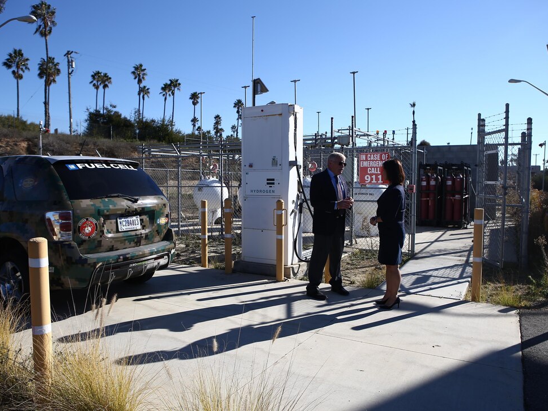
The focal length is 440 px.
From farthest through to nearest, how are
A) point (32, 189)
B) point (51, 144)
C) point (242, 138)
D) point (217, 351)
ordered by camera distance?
point (51, 144)
point (242, 138)
point (32, 189)
point (217, 351)

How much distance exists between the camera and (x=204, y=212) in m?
7.64

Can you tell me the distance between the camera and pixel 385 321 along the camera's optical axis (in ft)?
16.3

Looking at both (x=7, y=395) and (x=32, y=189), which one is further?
(x=32, y=189)

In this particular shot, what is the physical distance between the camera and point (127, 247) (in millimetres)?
5297

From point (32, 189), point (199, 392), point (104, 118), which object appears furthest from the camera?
point (104, 118)

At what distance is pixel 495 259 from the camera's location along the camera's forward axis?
880 cm

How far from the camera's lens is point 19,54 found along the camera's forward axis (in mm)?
47822

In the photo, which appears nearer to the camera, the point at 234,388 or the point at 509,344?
the point at 234,388

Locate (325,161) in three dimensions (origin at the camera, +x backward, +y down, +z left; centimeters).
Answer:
(-1432, -145, -169)

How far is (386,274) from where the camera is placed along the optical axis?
212 inches

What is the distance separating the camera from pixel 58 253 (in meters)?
4.73

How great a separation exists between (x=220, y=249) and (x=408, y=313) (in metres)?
5.66

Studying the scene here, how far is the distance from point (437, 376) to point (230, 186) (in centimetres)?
815

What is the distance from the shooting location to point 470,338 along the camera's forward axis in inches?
175

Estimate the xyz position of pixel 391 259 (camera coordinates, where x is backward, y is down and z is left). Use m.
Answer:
(-5.23, 0.65, -1.41)

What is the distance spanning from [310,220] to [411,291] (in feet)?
18.6

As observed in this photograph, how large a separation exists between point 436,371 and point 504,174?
487cm

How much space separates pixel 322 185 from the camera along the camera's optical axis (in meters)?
5.75

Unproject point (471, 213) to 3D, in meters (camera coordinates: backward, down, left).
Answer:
(-16.77, 0.30, -7.59)

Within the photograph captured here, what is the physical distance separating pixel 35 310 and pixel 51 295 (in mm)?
3255

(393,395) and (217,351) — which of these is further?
(217,351)

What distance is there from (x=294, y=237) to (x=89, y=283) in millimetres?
3439
